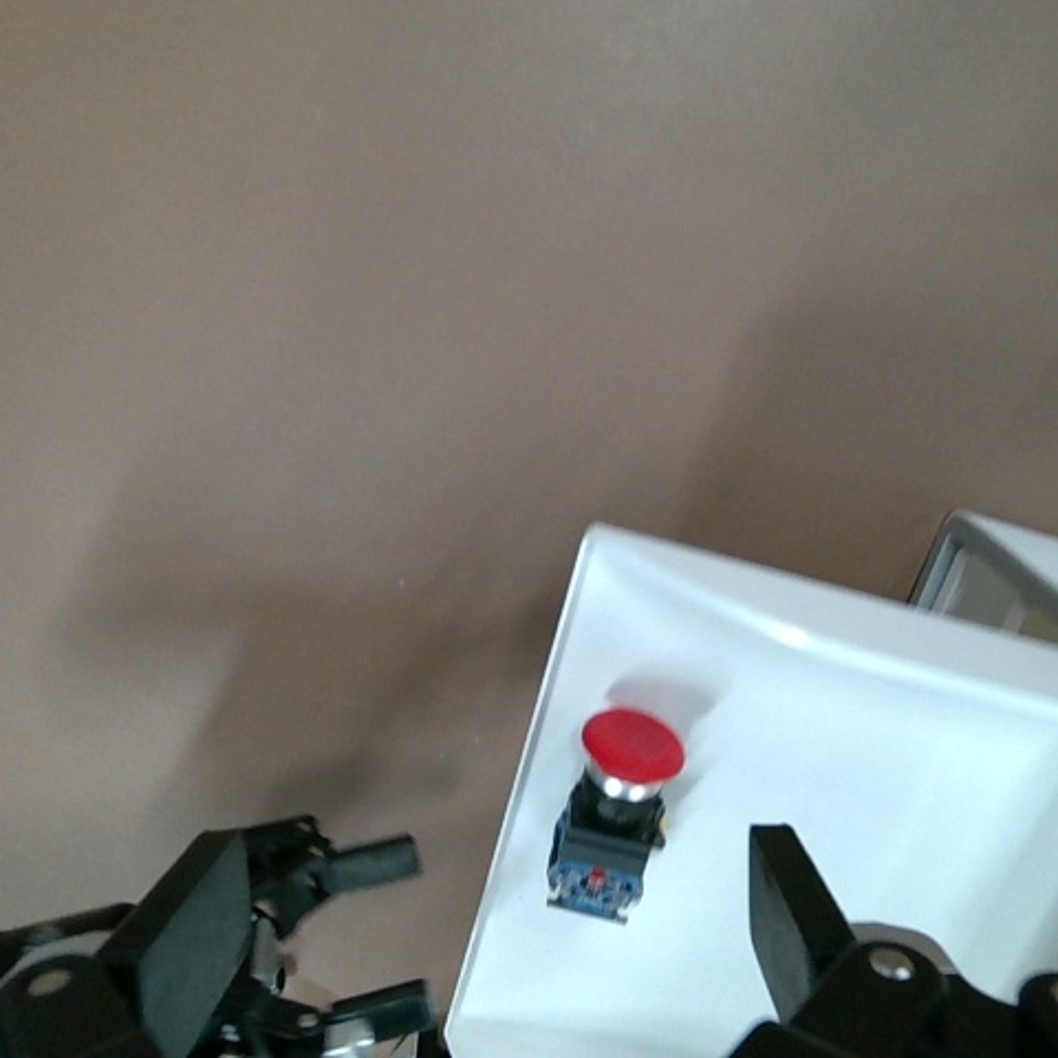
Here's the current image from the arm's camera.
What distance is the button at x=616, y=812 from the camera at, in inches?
Its depth is about 12.4 in.
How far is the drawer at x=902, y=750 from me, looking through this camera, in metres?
Estimated at 0.326 m.
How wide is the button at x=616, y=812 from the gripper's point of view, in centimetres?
Approximately 3.8 cm.
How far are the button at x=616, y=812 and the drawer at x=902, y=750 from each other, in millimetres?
They're about 113 mm apart.
